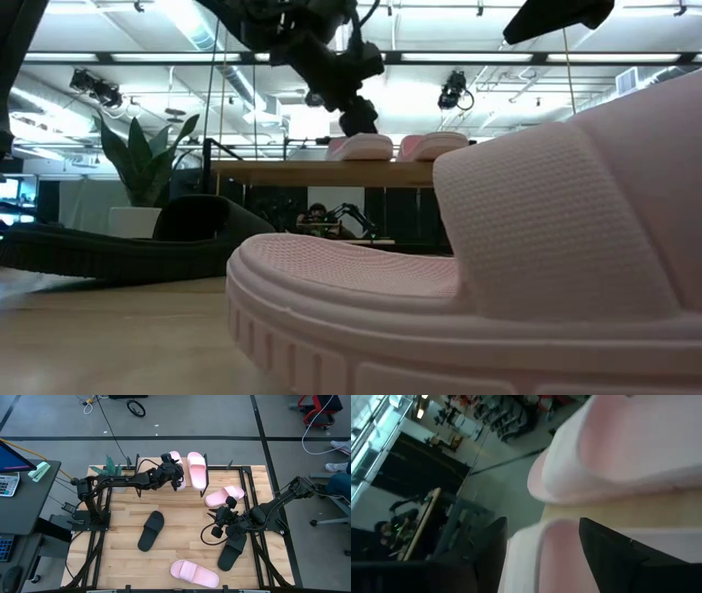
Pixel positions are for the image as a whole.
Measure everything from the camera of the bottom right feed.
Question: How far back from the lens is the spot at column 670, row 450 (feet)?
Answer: about 0.4 feet

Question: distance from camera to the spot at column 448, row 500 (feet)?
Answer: about 7.3 feet

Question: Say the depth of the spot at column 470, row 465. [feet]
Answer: about 14.6 feet

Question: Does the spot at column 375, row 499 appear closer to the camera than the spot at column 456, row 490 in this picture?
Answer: yes

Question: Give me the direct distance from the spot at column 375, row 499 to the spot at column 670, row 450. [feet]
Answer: about 13.7 feet

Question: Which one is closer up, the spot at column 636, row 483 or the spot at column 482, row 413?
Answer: the spot at column 636, row 483

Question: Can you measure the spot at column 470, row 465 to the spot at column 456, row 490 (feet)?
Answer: about 2.5 feet

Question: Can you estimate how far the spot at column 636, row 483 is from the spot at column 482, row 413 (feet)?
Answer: about 9.9 feet

